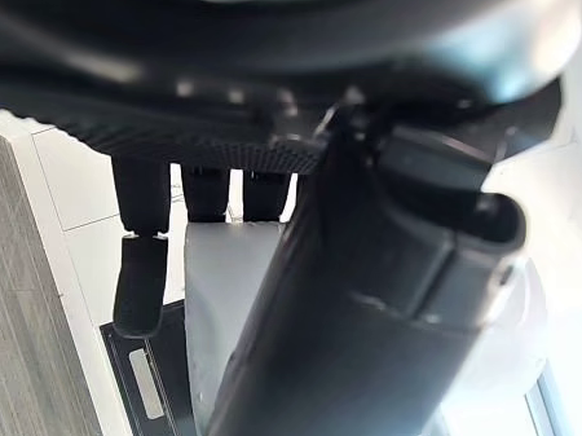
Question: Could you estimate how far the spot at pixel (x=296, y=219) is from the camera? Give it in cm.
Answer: 6.3cm

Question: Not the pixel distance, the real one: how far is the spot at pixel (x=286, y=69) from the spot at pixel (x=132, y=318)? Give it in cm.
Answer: 12.2cm

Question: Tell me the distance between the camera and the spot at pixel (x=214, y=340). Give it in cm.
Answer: 11.5cm

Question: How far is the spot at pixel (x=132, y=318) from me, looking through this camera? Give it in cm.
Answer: 14.2cm

